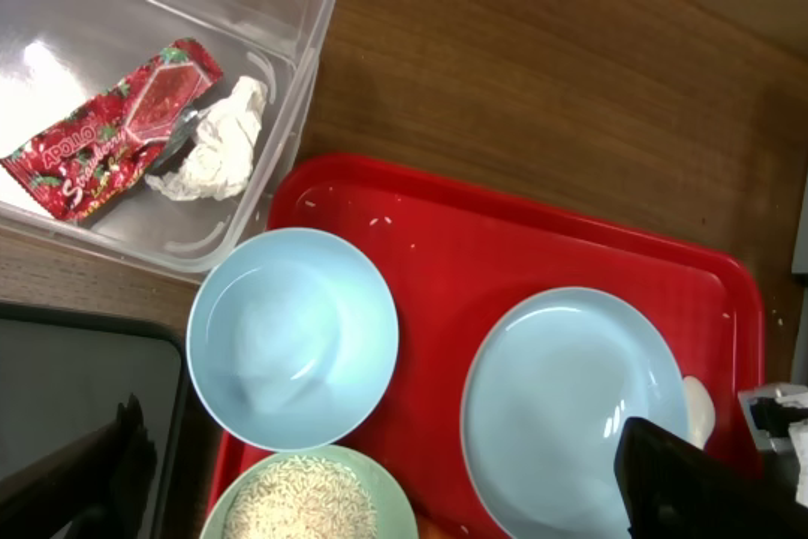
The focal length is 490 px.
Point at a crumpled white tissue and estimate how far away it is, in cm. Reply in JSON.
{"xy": [213, 142], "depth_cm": 29.2}
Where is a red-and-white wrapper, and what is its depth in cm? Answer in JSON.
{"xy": [117, 126], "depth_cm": 29.1}
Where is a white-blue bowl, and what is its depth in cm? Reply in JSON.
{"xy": [292, 337], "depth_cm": 30.9}
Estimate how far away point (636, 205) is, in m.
0.404
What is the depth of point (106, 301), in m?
0.290
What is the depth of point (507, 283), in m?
0.362
